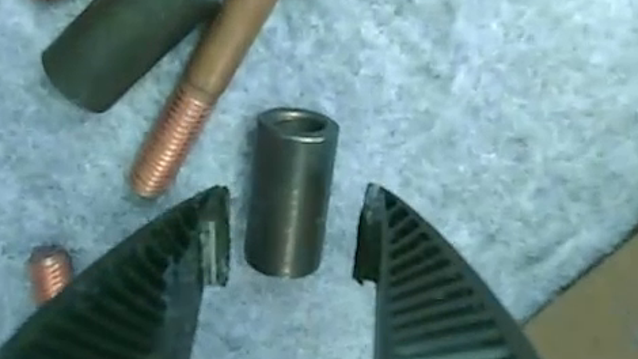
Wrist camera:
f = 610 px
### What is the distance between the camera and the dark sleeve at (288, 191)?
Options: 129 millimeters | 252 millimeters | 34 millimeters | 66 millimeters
129 millimeters

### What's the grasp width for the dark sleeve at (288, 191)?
17 millimeters

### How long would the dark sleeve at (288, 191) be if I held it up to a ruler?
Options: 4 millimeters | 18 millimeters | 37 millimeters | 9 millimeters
37 millimeters

